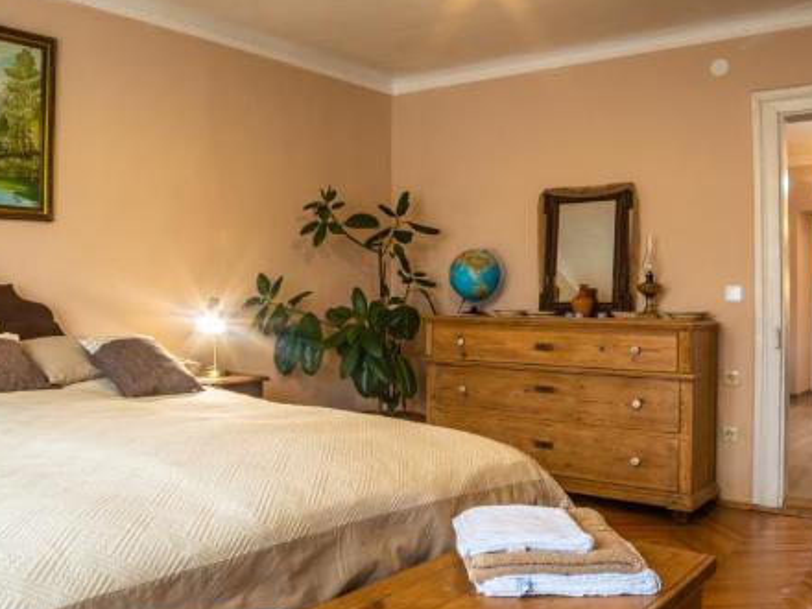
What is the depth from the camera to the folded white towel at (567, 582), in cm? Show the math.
Edges: (475, 589), (660, 581)
Physical size parallel to the image plane ~ 37.7 cm
Apparent size = sqrt((660 - 475)**2 + (589 - 581)**2) = 185 px
Focal length ~ 850 px
Distance from the camera = focal length * physical size / apparent size = 850 * 37.7 / 185 = 173.2 cm
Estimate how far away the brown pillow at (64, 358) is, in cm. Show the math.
Edges: (23, 341), (95, 379)
Physical size parallel to the image plane ~ 31.6 cm
Apparent size = sqrt((95 - 23)**2 + (379 - 341)**2) = 81 px
Distance from the camera = focal length * physical size / apparent size = 850 * 31.6 / 81 = 331.6 cm
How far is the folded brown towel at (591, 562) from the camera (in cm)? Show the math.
Edges: (463, 563), (638, 550)
Physical size parallel to the image plane ~ 36.3 cm
Apparent size = sqrt((638 - 463)**2 + (563 - 550)**2) = 175 px
Distance from the camera = focal length * physical size / apparent size = 850 * 36.3 / 175 = 176.3 cm
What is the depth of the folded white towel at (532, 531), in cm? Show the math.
Edges: (455, 543), (593, 537)
Physical size parallel to the image plane ~ 29.9 cm
Apparent size = sqrt((593 - 455)**2 + (543 - 537)**2) = 138 px
Distance from the camera = focal length * physical size / apparent size = 850 * 29.9 / 138 = 184.2 cm
